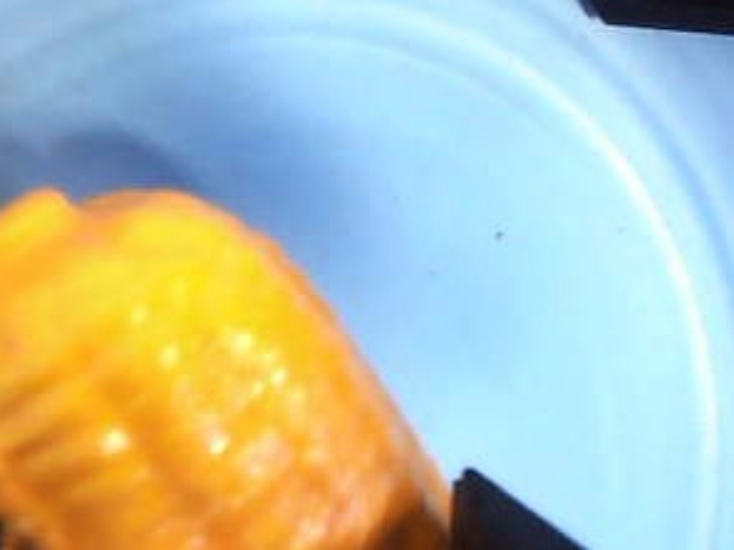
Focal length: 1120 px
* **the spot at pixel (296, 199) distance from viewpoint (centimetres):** 19.0
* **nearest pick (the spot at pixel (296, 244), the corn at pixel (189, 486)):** corn at pixel (189, 486)
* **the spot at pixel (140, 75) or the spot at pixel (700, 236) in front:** spot at pixel (140, 75)
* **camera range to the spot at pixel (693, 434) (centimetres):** 20.7
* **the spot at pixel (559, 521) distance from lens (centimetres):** 20.8
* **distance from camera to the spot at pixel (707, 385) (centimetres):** 20.6
